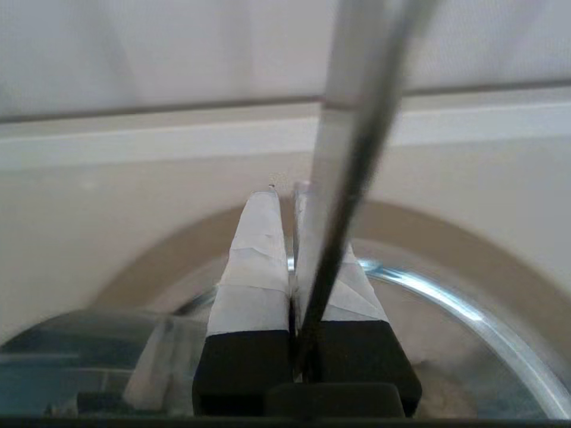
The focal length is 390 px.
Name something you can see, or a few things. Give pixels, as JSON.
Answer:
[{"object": "thin grey hooked ladle handle", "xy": [345, 148]}]

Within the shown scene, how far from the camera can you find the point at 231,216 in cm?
24.5

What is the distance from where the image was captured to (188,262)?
8.87 inches

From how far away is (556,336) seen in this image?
0.201 m

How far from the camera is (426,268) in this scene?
0.710ft

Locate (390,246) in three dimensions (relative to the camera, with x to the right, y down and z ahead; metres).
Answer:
(0.060, 0.019, 0.228)

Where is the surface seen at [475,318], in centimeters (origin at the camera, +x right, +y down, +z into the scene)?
(9.6, 5.4, 20.4)

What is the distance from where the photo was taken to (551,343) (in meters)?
0.198

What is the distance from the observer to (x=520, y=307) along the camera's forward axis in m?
0.209

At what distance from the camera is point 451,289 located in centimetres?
21.1

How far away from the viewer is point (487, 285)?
0.215 metres
